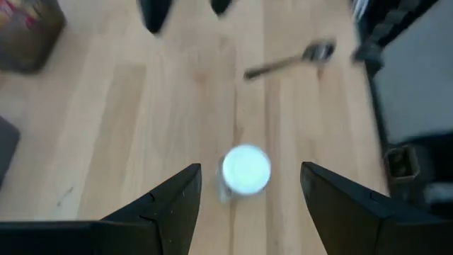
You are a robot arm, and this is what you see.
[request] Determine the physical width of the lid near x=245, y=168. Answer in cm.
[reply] 4.5
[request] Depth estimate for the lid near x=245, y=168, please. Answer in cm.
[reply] 21.1
